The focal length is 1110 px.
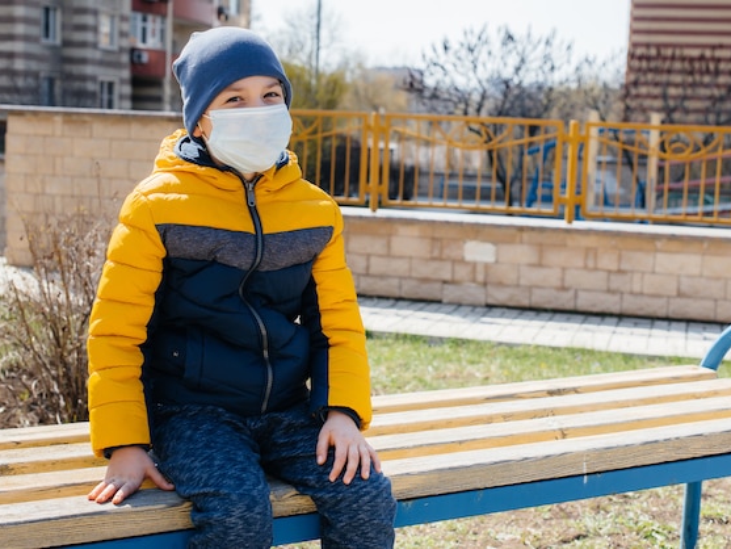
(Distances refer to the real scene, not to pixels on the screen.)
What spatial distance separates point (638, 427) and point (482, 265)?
6063 mm

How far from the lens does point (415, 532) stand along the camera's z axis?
393 cm

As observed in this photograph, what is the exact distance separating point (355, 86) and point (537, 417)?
32.7 metres

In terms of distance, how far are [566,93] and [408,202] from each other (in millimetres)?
12982

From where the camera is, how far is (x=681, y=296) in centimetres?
879

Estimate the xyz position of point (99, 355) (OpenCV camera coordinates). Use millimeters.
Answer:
(-568, 172, 2366)

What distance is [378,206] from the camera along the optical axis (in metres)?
10.2

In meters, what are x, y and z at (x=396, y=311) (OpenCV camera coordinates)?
(0.25, 0.29, 8.71)

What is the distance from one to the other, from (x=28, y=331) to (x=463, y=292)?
5034mm

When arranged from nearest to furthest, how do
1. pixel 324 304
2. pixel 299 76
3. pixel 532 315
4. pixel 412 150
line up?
pixel 324 304
pixel 532 315
pixel 412 150
pixel 299 76

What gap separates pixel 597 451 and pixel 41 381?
2818mm

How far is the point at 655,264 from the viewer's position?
8.80m

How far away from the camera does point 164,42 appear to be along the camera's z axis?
39.8m

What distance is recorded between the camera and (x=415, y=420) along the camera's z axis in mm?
3046

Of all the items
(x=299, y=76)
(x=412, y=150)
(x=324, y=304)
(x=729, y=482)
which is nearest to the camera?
(x=324, y=304)

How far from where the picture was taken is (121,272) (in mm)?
2404

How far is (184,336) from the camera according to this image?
250 centimetres

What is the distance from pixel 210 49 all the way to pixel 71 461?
997 mm

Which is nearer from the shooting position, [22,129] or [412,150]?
[22,129]

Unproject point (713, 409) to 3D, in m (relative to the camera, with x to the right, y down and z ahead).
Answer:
(1.02, 0.40, 3.28)

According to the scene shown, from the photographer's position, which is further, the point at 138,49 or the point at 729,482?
the point at 138,49

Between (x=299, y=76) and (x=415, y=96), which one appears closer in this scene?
(x=415, y=96)

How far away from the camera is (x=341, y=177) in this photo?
1626cm
